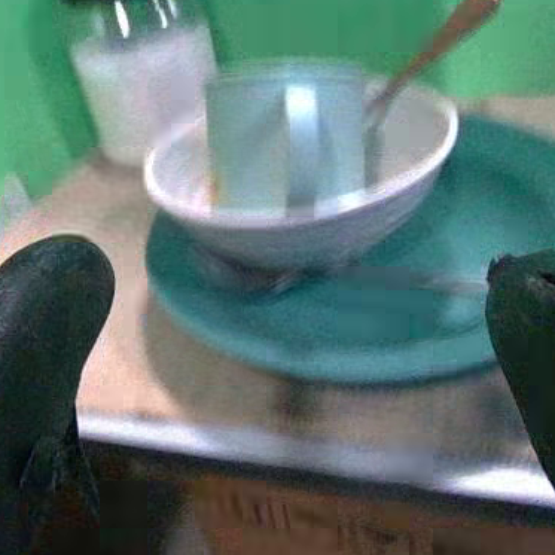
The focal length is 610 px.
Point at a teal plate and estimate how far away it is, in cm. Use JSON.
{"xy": [512, 192], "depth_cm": 30.7}
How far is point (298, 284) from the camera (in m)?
0.28
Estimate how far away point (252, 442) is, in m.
0.24
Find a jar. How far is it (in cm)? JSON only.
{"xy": [139, 29], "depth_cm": 41.0}
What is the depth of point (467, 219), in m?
0.31
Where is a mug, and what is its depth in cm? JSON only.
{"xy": [287, 121], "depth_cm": 23.1}
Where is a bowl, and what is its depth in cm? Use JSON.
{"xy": [347, 225], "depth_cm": 23.6}
